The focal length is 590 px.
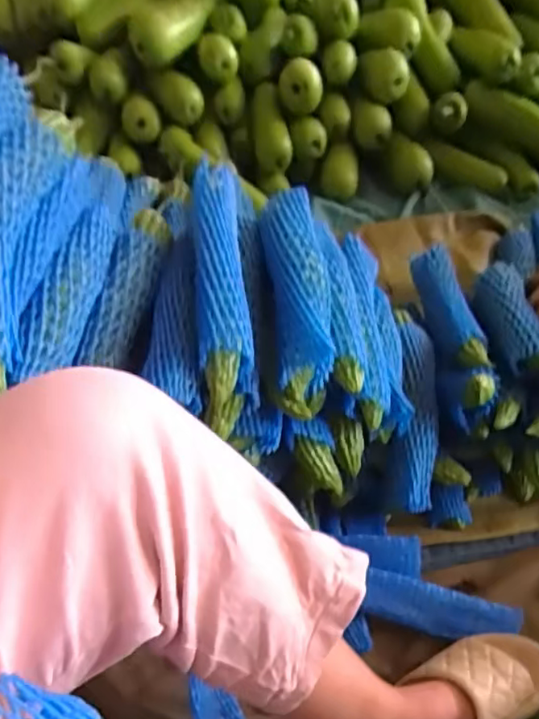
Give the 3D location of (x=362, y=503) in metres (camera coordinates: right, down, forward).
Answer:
(0.118, 0.187, 0.732)

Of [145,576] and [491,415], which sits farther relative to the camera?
[491,415]

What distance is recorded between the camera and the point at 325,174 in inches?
50.14

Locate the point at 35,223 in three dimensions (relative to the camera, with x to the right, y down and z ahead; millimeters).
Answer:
(-204, -101, 594)

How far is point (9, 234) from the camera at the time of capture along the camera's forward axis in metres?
0.56

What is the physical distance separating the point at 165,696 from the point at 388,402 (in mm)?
403

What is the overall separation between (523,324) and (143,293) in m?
0.43

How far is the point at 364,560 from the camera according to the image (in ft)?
1.41

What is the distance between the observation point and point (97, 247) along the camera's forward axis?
63.7cm

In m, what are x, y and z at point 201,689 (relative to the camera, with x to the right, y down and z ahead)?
(-0.071, 0.329, 0.528)

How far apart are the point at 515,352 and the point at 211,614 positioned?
482mm

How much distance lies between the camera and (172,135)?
116.6cm

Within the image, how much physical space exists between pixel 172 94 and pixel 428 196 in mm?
486

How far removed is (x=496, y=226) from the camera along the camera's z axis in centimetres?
115.4

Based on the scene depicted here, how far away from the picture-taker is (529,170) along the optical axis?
123.9 cm

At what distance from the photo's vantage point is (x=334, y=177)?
1277 mm

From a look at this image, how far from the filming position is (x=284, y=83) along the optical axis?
118.7 cm

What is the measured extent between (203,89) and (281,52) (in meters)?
0.17

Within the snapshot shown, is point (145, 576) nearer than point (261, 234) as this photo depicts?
Yes

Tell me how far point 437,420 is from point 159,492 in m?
0.46
